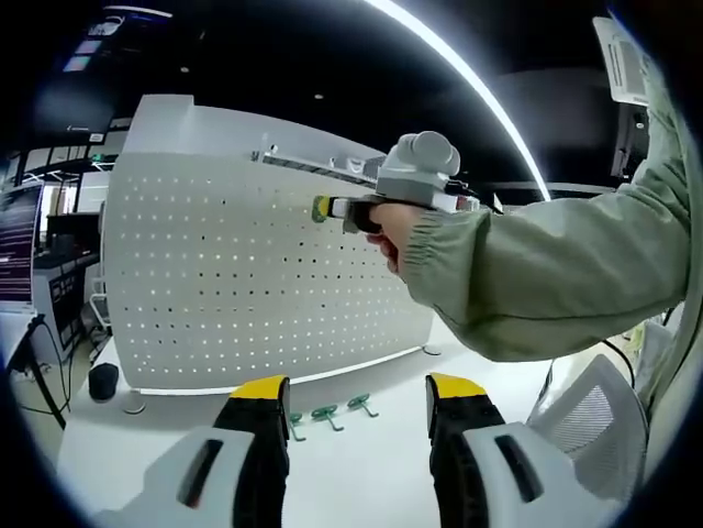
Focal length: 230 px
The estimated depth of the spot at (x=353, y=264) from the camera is 42.3 cm.
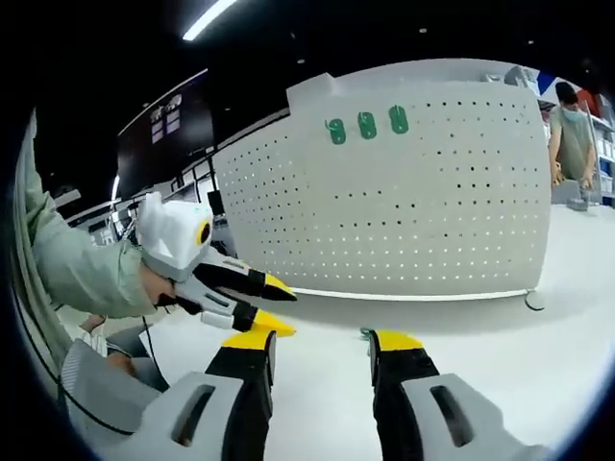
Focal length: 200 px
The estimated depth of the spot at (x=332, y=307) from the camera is 38.1 cm.
